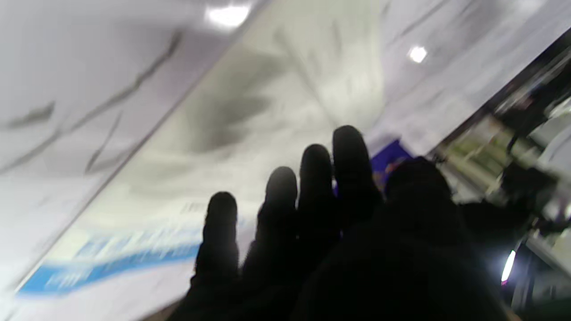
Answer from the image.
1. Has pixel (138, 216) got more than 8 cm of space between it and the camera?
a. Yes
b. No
a
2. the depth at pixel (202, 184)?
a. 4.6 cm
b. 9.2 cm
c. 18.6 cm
c
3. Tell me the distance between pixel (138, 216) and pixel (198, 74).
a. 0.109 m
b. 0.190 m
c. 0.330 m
a
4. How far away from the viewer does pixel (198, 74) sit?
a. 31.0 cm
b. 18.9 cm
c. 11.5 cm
c
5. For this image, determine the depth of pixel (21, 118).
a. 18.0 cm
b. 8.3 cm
b
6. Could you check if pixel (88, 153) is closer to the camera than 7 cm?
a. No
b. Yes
a
